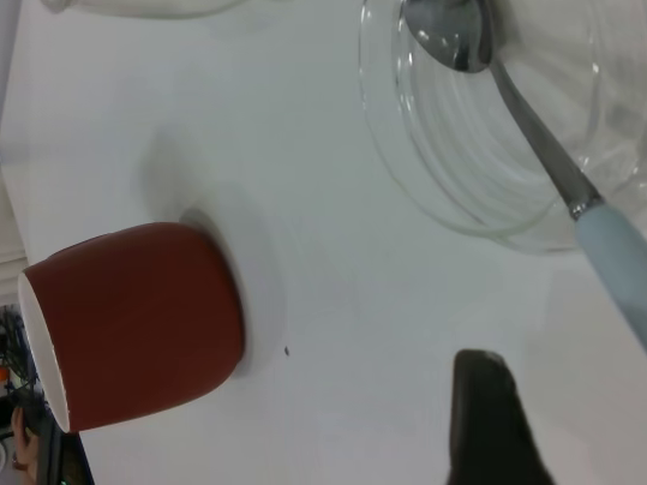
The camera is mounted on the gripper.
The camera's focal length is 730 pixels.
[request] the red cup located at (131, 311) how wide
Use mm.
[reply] 113 mm
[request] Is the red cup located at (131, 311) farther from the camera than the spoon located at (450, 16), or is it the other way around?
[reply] The red cup
